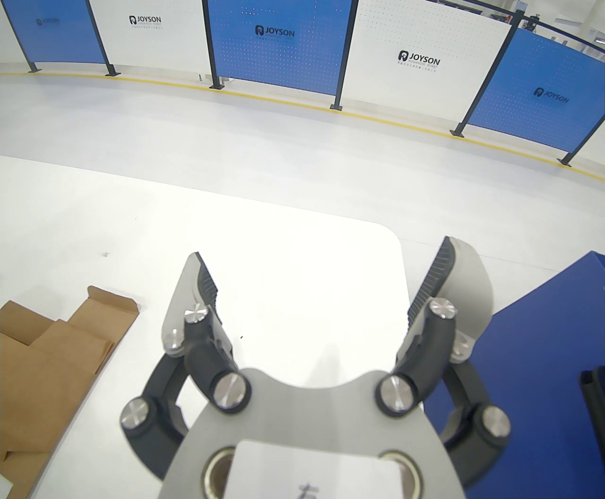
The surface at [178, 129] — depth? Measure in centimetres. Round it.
Approximately 199 cm
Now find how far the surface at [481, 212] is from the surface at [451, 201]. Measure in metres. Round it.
Approximately 0.23 m
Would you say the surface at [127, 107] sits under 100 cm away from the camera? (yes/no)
No
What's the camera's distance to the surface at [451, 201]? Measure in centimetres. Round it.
Approximately 173 cm
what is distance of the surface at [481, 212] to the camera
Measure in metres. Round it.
Approximately 1.68 m
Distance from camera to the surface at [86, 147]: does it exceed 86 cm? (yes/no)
Yes
